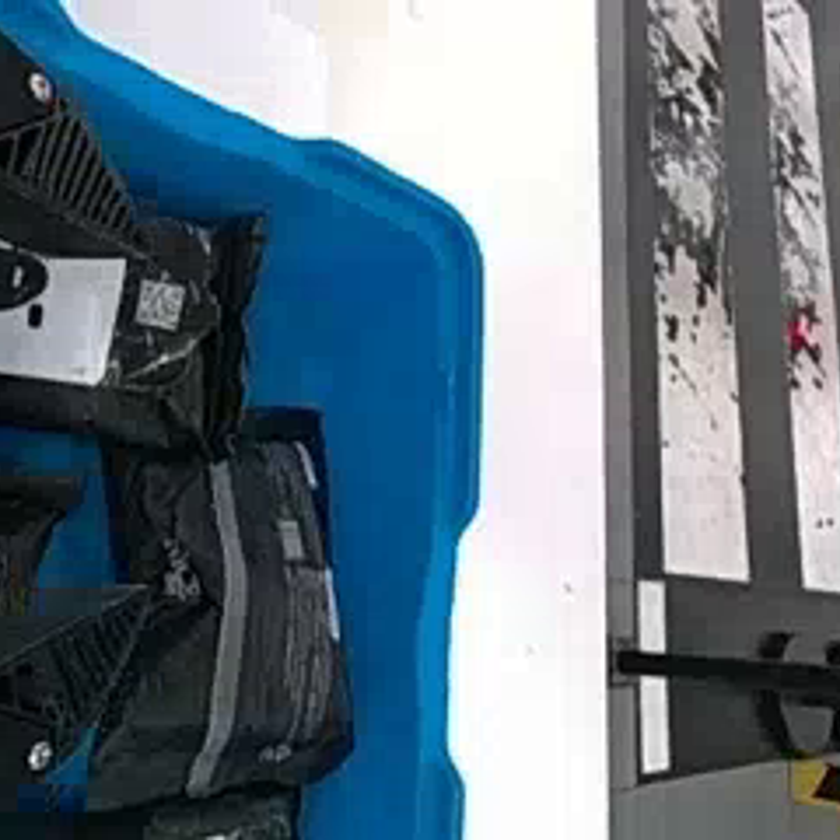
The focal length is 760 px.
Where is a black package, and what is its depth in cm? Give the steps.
Position in the image: (229, 715)
Opposite edges: (186, 459), (223, 789)
Apparent span = √((223 − 186)² + (789 − 459)²) = 332 px
Real span ≈ 10.7 cm
Depth = focal length × real span ÷ apparent span = 760 × 10.7 ÷ 332 = 24.5 cm
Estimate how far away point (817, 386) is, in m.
2.572
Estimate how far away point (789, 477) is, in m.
2.323
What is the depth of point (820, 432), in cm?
252.7
